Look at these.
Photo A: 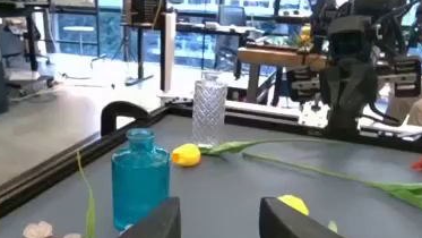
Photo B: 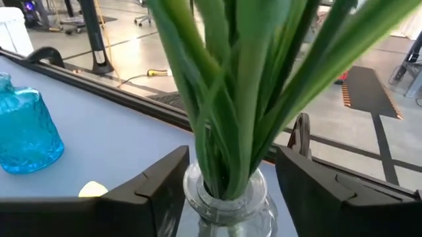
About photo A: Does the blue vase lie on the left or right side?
left
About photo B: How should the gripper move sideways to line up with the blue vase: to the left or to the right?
left
